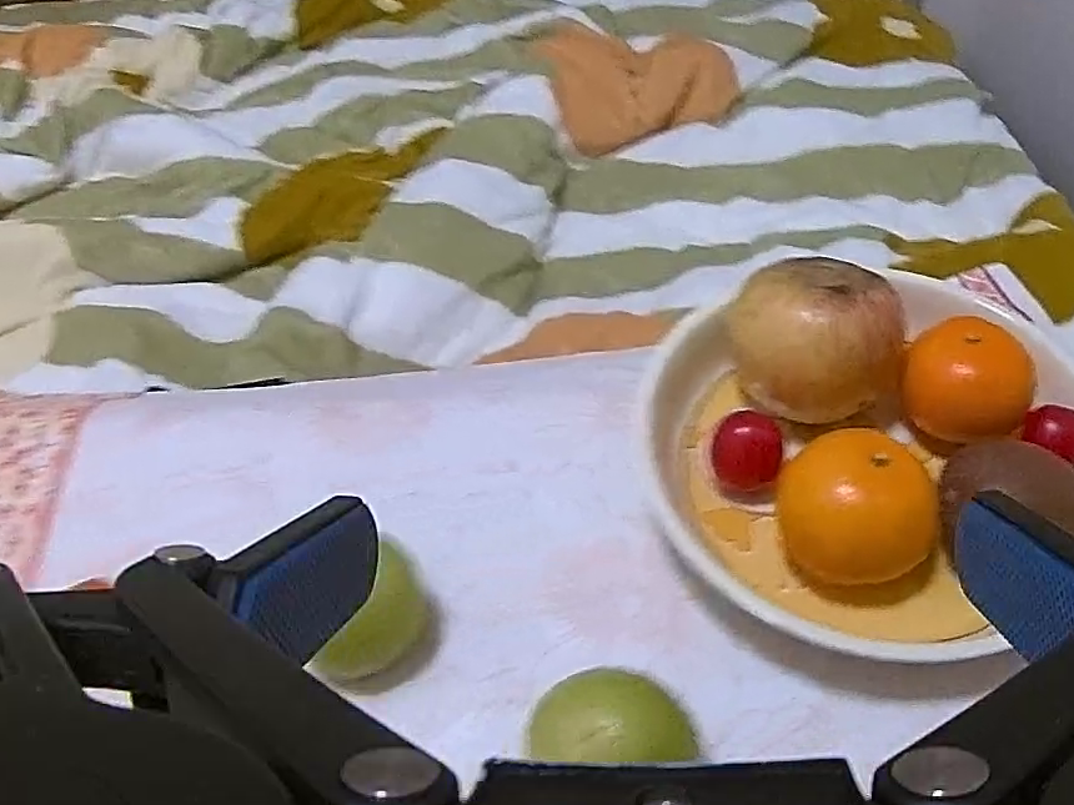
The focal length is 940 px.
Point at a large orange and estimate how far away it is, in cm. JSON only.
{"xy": [857, 502], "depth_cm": 31.0}
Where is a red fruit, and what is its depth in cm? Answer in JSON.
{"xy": [746, 451], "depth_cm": 34.8}
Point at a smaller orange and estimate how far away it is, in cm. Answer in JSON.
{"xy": [968, 378], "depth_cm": 36.5}
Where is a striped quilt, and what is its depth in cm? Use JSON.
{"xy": [275, 164], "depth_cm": 84.7}
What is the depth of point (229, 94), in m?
0.973
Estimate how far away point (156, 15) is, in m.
1.066
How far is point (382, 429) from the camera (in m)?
0.385
